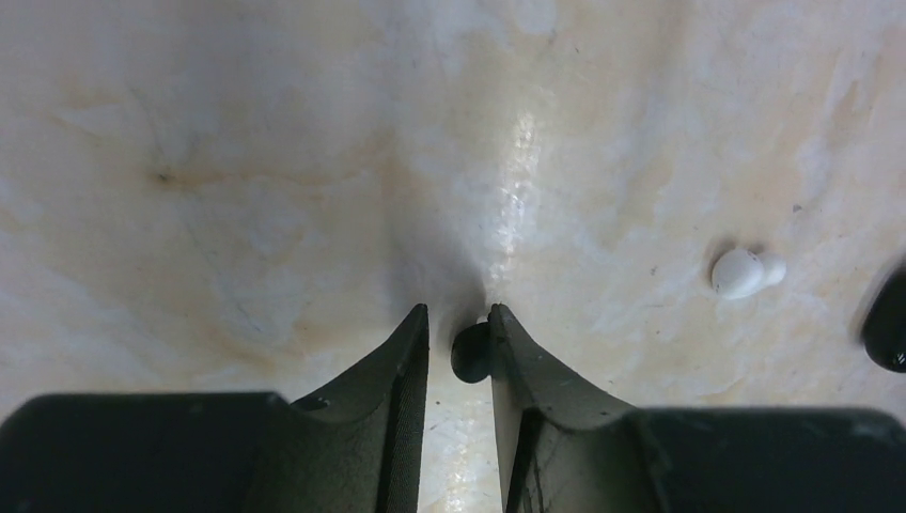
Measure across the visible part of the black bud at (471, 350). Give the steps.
Actual size ~ 2.1 cm
Edges: (471, 326), (471, 383)
Size in the image = 383 - 326 = 57 px
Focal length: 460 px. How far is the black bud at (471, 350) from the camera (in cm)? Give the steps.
Distance = focal length * actual size / size in the image = 460 * 2.1 / 57 = 16.9 cm
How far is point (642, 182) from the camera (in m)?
0.154
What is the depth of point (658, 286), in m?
0.176
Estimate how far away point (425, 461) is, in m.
0.183
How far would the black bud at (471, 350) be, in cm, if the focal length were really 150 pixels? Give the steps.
Distance = focal length * actual size / size in the image = 150 * 2.1 / 57 = 5.5 cm
